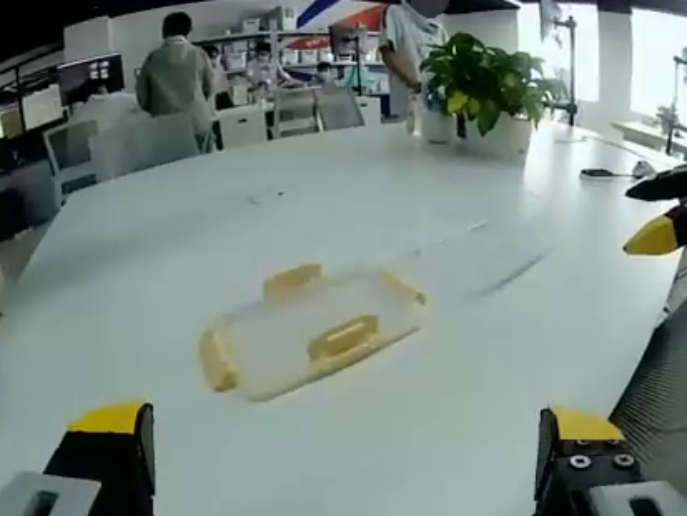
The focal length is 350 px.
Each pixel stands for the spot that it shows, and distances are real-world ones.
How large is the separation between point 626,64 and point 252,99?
464.8 cm

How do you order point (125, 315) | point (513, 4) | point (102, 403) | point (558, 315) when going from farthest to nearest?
1. point (513, 4)
2. point (125, 315)
3. point (558, 315)
4. point (102, 403)

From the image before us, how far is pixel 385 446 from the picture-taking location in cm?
19.9

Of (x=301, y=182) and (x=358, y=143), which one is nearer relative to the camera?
(x=301, y=182)

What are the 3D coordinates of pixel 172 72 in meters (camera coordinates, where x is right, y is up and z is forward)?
(-1.221, 1.294, 2.023)

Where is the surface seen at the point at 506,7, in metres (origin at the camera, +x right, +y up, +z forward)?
(2.525, 3.872, 4.005)

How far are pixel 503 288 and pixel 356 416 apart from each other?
20.8 cm

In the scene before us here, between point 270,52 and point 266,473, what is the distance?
5.328 meters

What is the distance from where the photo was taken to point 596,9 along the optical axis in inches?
114.78

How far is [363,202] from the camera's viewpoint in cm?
58.0

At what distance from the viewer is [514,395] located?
21.9cm

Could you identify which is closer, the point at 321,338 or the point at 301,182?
the point at 321,338

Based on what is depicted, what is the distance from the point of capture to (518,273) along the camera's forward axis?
0.357m

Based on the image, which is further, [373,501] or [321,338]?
[321,338]

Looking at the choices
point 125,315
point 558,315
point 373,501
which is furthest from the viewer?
point 125,315

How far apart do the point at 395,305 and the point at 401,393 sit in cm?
10.3

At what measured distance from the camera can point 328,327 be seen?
0.305 meters

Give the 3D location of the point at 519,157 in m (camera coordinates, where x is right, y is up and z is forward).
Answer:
(0.462, 0.261, 0.814)

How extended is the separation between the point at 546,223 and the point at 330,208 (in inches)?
13.42

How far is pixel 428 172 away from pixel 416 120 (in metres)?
0.450

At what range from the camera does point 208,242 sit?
0.479m

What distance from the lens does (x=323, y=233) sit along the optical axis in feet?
1.560

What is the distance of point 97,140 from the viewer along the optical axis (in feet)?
3.476
